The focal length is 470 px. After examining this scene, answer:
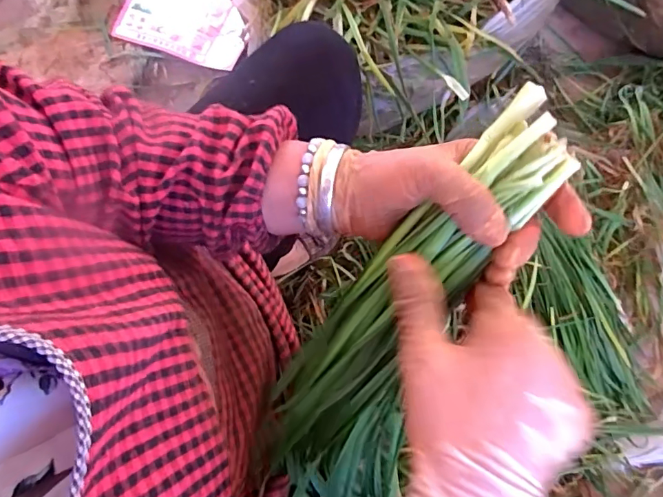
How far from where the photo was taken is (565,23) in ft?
3.59

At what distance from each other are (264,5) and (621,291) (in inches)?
32.41

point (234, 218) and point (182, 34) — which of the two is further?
point (182, 34)

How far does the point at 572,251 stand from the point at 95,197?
2.640 ft

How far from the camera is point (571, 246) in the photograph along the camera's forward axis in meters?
0.85

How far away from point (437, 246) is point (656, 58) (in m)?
1.04

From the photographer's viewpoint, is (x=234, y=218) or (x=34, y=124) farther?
(x=234, y=218)

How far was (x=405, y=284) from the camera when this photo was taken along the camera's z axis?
0.27 meters

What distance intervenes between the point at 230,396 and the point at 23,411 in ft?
0.58

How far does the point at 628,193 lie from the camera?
2.981 ft

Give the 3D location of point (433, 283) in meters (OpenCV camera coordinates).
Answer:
(0.057, 0.020, 0.262)

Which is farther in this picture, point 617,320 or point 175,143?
point 617,320

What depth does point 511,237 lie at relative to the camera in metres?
0.28

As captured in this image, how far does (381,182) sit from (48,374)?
198mm

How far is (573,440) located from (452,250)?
0.12 meters

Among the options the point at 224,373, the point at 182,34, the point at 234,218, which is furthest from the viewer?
the point at 182,34

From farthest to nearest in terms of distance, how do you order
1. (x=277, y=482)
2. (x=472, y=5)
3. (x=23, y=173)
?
(x=472, y=5), (x=277, y=482), (x=23, y=173)

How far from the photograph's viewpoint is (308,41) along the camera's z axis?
55.6cm

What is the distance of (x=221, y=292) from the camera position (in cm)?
41.5

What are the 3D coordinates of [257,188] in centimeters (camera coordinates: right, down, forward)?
(-4.9, -3.9, 31.0)

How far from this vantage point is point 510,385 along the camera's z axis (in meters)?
0.22

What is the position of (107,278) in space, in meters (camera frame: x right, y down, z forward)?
(-0.122, 0.017, 0.255)

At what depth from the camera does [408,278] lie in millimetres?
267
